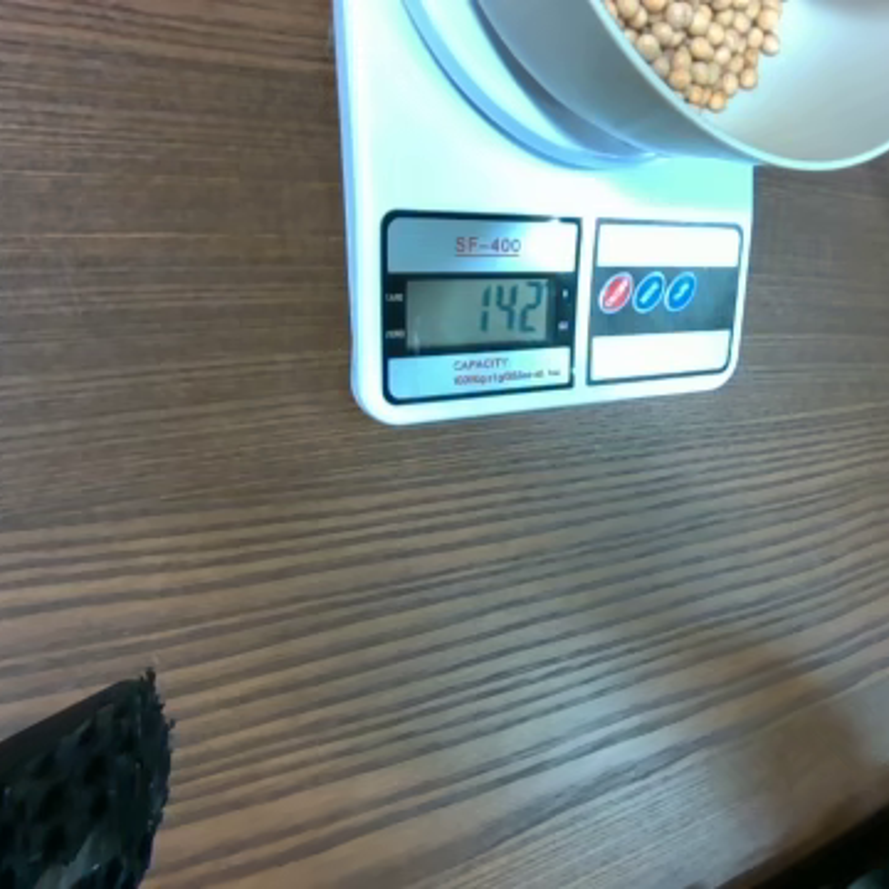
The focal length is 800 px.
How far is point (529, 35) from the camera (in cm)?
18.8
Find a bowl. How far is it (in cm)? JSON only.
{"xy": [860, 75], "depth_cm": 23.5}
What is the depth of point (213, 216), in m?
0.216
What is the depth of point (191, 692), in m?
0.231
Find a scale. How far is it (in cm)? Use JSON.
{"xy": [546, 245], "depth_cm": 25.1}
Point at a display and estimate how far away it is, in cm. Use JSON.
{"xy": [465, 309], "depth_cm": 24.1}
